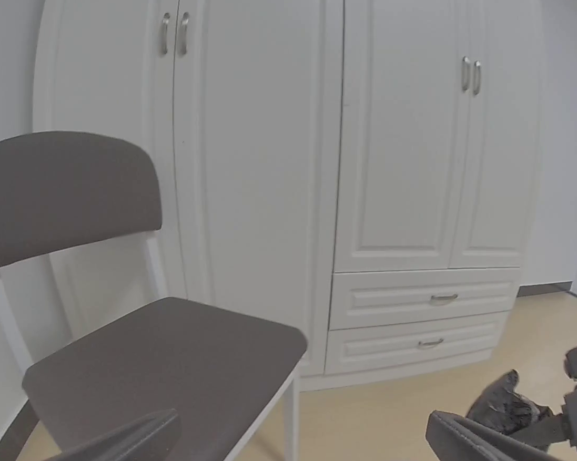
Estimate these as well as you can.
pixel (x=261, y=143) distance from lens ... 0.651 m
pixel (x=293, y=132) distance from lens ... 0.657 m
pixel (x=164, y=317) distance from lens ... 0.494 m
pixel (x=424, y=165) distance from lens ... 0.719 m
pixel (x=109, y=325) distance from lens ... 0.455 m
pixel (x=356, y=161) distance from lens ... 0.691 m
